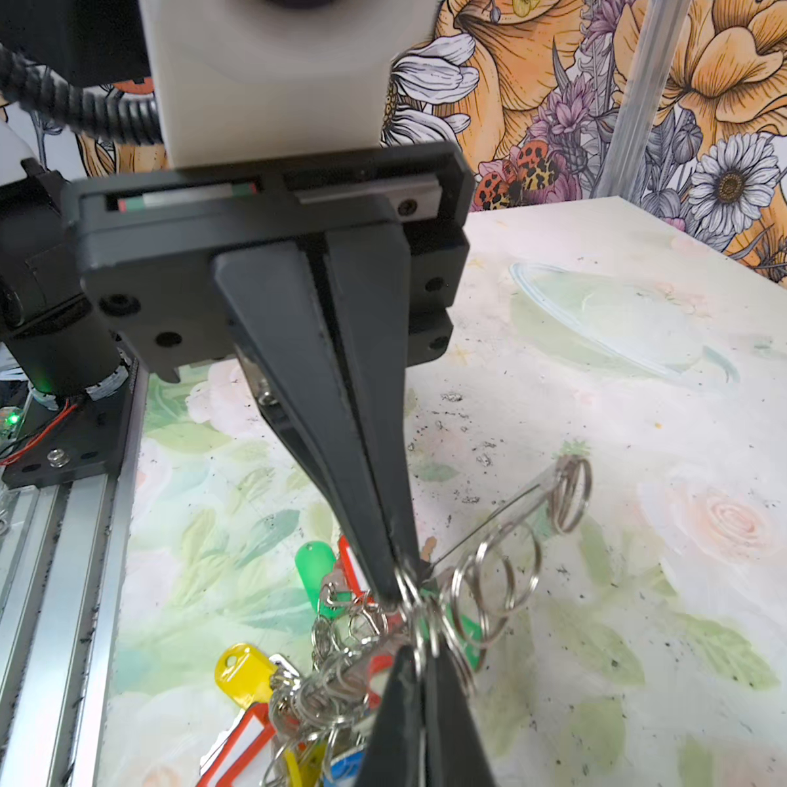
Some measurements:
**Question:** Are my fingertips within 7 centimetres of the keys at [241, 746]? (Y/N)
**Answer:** N

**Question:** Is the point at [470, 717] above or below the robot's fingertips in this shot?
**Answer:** below

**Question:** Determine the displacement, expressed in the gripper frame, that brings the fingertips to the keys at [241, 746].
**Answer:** left: 8.1 centimetres, then down: 12.9 centimetres, then forward: 5.6 centimetres

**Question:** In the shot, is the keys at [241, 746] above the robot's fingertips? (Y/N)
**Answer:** N

